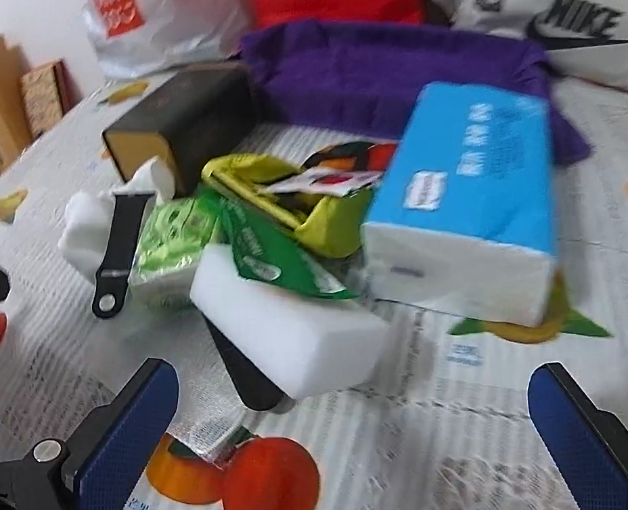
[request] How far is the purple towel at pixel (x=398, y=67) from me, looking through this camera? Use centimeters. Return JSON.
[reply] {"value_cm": 42.5}
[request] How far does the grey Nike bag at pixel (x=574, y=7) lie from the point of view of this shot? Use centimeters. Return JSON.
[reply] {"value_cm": 32.9}
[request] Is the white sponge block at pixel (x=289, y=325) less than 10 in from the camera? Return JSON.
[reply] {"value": true}
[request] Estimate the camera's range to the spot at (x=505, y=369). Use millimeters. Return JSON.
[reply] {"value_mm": 178}
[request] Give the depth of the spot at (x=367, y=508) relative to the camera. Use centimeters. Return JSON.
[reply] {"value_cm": 14.7}
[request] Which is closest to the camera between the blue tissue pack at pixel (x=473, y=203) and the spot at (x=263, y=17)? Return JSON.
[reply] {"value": "blue tissue pack at pixel (x=473, y=203)"}
